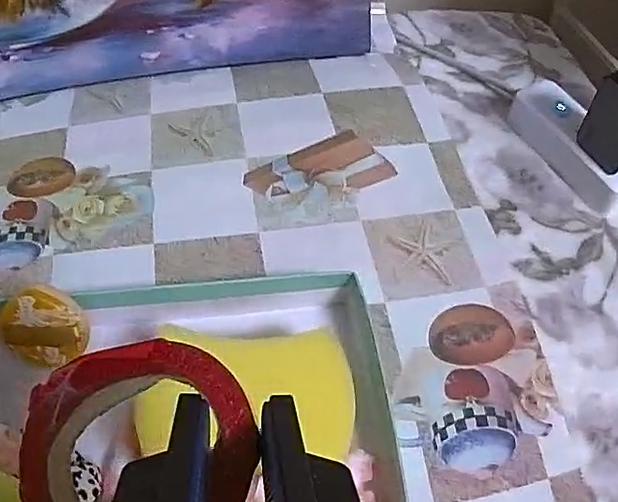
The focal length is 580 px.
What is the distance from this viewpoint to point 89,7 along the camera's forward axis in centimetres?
40.3

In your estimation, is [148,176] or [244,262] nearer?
[244,262]

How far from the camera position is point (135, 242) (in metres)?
0.350

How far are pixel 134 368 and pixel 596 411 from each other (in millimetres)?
282

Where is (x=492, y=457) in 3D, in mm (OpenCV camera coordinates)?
(100, 107, 280)

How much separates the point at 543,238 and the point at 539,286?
1.57 inches

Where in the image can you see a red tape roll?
(123, 414)

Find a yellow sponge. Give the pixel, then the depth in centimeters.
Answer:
[273, 358], 26.2 centimeters

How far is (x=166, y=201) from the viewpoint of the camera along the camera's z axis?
0.369 metres

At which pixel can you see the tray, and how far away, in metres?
[365, 352], 0.295 metres

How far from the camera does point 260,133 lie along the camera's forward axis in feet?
1.340

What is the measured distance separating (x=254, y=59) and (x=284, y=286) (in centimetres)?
23.6

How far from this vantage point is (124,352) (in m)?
0.117

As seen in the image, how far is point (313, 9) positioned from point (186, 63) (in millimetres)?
113

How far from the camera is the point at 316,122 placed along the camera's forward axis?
1.367ft

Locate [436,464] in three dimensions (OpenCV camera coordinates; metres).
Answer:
(0.068, 0.108, 0.278)

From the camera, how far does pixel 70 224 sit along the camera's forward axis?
1.168 feet

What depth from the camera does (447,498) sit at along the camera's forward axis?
267 mm

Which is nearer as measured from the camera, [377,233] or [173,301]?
[173,301]
